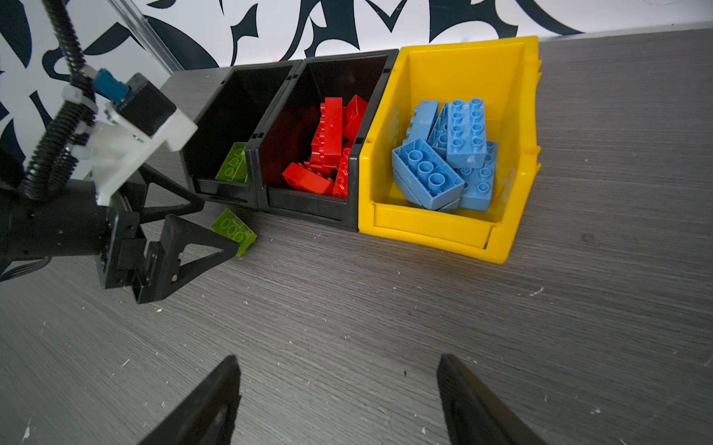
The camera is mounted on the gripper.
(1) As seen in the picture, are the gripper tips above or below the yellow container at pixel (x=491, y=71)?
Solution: The gripper tips appear below the yellow container at pixel (x=491, y=71) in the picture.
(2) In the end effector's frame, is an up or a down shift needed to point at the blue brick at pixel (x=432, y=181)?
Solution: Move up.
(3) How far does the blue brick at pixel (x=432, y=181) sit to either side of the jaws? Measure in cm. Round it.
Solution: Roughly 8 cm right.
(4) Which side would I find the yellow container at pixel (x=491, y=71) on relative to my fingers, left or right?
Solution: Hmm, right.
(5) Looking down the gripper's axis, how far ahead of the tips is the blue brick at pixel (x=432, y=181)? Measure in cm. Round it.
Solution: About 15 cm along the axis.
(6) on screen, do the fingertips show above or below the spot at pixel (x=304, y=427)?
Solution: The fingertips appear above the spot at pixel (x=304, y=427) in the picture.
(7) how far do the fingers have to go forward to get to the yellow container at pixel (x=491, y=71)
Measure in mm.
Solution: Around 201 mm forward.
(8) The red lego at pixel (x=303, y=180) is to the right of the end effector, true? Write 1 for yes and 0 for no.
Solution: 0
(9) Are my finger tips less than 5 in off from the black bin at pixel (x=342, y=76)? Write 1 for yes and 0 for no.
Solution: 0
